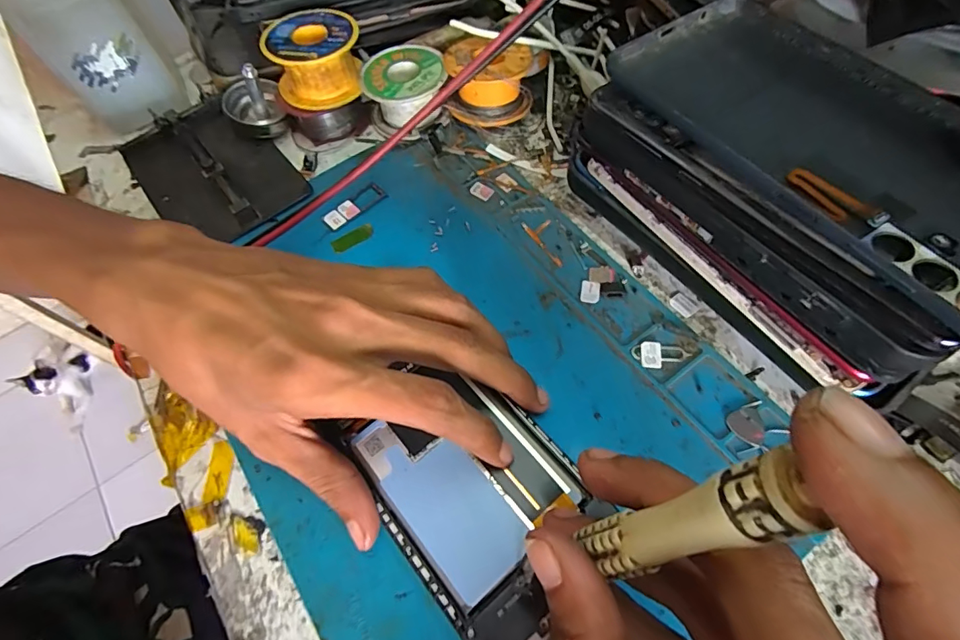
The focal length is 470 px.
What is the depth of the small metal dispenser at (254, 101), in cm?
29.6
